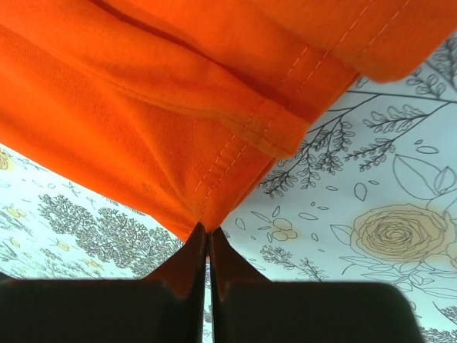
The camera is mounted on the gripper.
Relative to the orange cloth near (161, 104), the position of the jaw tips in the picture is lower.
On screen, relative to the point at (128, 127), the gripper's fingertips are lower.
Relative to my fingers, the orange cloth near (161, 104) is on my left.
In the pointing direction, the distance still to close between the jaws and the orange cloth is 2.1 centimetres.
